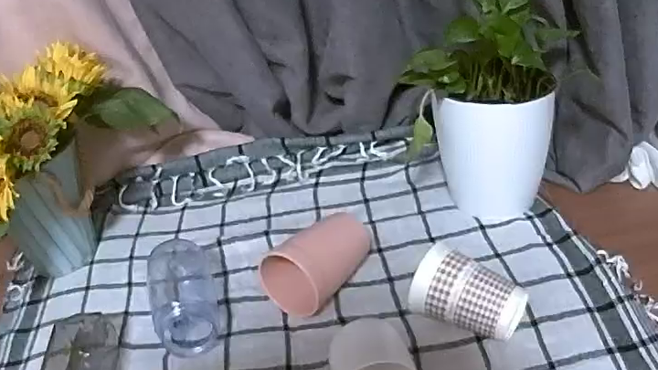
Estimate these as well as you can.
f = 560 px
Operator: If a text caption were centered exactly between the pink cup at (318,259) and the patterned paper cup at (450,287), on which side of the caption would the pink cup at (318,259) be: right or left?
Robot: left
Operator: On the horizontal interval spanning the centers of the patterned paper cup at (450,287) and the pink cup at (318,259), which end, right or left, is the patterned paper cup at (450,287) at?
Robot: right
Operator: Would a person facing the camera need to reach to their right to get the white plant pot at (495,147)?
Robot: no
